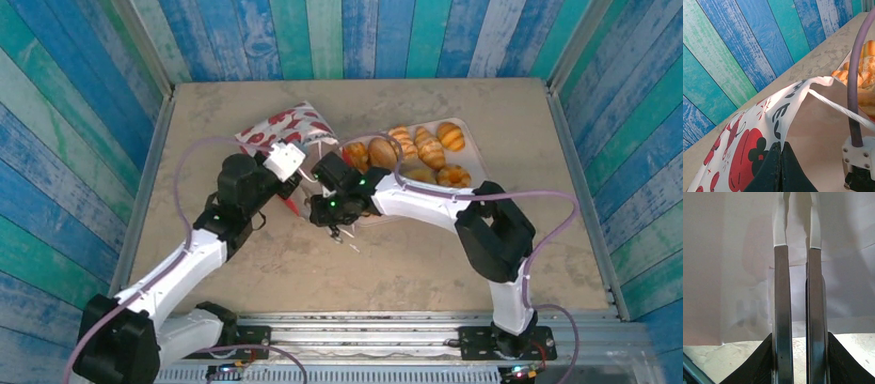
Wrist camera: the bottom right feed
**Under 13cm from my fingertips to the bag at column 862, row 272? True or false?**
true

